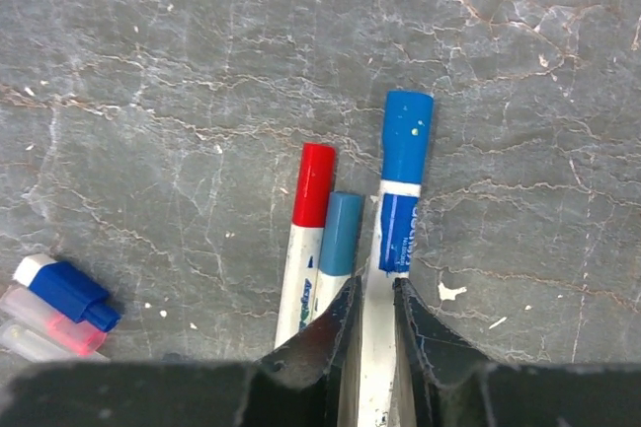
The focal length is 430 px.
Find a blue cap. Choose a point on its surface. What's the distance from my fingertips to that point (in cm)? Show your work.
Where the fingertips would meet: at (378, 286), depth ≈ 15.0 cm
Blue cap: at (407, 123), depth ≈ 14.6 cm
Ahead = object depth − fingertip depth = 14.6 − 15.0 = -0.4 cm
Right of the fingertips ≈ 1.0 cm
Down from the fingertips ≈ -5.6 cm
Total distance = √(ahead² + right² + down²) = √((-0.4)² + 1.0² + (-5.6)²) = 5.7 cm
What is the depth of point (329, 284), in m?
0.16
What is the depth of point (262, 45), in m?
0.16
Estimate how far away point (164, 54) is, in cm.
16.2
